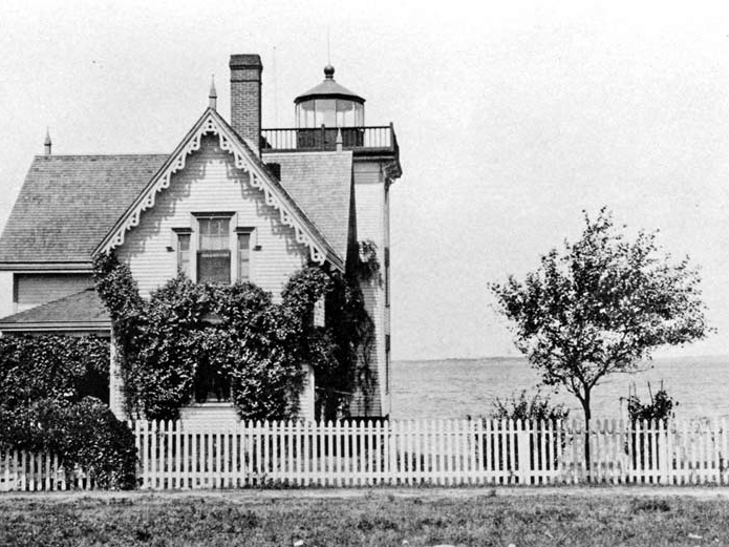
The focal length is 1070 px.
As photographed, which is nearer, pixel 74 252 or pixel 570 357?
pixel 570 357

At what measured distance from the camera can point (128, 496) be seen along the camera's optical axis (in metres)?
19.4

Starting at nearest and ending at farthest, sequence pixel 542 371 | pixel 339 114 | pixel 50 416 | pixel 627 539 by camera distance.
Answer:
pixel 627 539 → pixel 50 416 → pixel 542 371 → pixel 339 114

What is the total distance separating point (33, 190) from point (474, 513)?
2126 cm

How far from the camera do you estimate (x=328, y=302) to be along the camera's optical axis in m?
31.0

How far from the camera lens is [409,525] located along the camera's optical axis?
15.1 metres

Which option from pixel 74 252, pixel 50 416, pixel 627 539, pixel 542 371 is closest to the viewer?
pixel 627 539

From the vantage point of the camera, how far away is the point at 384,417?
35.8m

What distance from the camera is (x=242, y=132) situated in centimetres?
3070

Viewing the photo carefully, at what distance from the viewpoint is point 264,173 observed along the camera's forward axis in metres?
25.5

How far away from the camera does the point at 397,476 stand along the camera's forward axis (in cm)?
2091

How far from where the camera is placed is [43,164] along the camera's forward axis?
33762 millimetres

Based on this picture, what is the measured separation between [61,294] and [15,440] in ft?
36.4

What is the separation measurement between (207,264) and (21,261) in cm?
733

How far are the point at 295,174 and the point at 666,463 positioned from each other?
1624cm

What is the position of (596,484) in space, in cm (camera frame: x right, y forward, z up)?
(450, 2093, -410)

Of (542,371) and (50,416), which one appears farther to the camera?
(542,371)

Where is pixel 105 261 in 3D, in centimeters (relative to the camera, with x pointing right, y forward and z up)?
(-625, 2573, 28)

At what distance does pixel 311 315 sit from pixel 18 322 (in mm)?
7924

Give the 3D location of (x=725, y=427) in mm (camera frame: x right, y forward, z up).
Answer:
(7019, 21012, -3000)

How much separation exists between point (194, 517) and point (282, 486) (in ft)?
15.9

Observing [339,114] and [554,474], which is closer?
[554,474]

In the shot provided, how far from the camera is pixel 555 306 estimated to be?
23.3 metres
